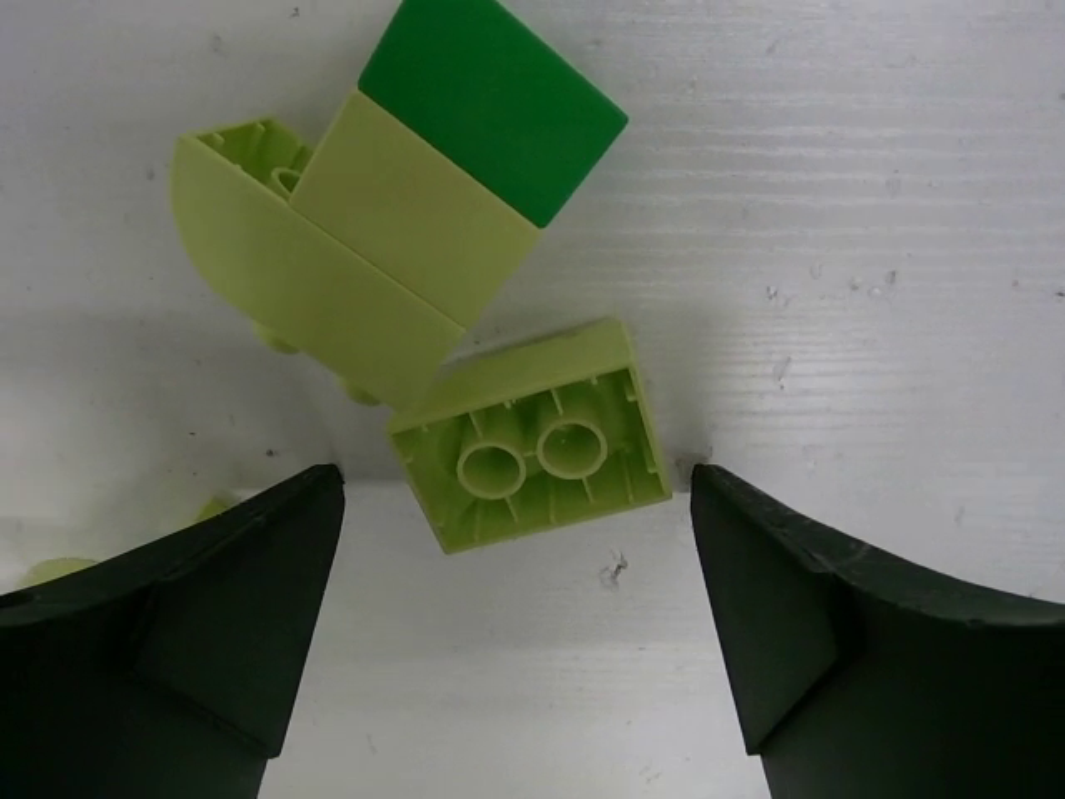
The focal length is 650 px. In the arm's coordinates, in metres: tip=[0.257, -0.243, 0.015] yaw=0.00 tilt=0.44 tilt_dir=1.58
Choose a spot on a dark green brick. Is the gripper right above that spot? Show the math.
Dark green brick: at (456, 67)
Going straight down, the gripper lands at: (511, 479)
Gap right in the picture ≈ -0.003 m
Gap up in the picture ≈ 0.083 m
Picture right, in the arm's axes = (cos(yaw), sin(yaw)) = (cos(0.00), sin(0.00)) = (1.000, 0.000)
Picture up, in the arm's axes = (-sin(yaw), cos(yaw)) = (0.000, 1.000)
Move = gap right × picture right + gap up × picture up = -0.003 × (1.000, 0.000) + 0.083 × (0.000, 1.000) = (-0.003, 0.083) m
Target = tip + move = (0.257, -0.243) + (-0.003, 0.083) = (0.254, -0.160) m
Length of the move = √((-0.003)² + 0.083²) = 0.083 m
Lined up (within 0.02 m)? 0.083 ≥ 0.02, so no
